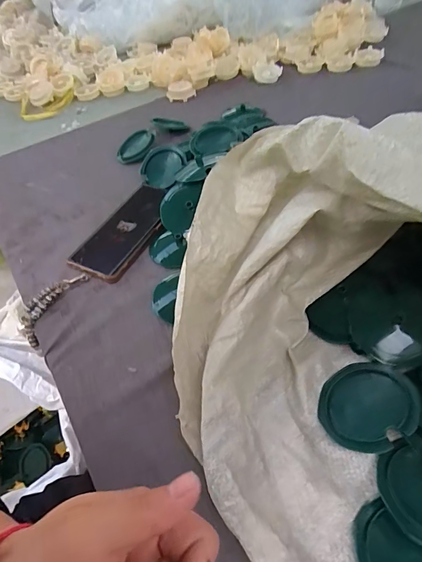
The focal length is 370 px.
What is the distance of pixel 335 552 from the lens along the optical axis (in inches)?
9.63

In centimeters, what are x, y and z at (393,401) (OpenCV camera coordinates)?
(14.0, 9.3, 28.5)

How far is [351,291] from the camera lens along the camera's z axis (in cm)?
35.1

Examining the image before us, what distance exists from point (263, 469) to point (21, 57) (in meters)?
1.12

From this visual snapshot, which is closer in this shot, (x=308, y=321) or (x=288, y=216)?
(x=288, y=216)

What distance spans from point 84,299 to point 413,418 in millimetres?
330

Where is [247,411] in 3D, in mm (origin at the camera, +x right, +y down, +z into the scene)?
(30, 108, 309)

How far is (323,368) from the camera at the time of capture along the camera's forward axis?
0.33m

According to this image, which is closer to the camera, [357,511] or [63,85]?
[357,511]

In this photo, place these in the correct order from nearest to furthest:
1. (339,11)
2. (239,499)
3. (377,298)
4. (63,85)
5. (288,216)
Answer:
(239,499)
(288,216)
(377,298)
(63,85)
(339,11)

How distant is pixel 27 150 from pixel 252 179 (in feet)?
1.62

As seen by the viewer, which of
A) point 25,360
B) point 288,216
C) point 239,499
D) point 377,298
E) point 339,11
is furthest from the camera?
point 339,11

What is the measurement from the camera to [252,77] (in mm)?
776

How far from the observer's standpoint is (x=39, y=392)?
505 millimetres

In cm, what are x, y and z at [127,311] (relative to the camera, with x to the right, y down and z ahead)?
(-8.9, 3.2, 39.6)

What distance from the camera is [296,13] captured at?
1.01 meters

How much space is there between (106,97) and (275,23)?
1.695ft

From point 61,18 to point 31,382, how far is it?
1108mm

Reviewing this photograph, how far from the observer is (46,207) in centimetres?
53.2

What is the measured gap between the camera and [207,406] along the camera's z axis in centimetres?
29.1

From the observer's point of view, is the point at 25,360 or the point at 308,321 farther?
the point at 25,360

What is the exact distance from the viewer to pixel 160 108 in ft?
2.42

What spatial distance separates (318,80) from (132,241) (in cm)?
61.8
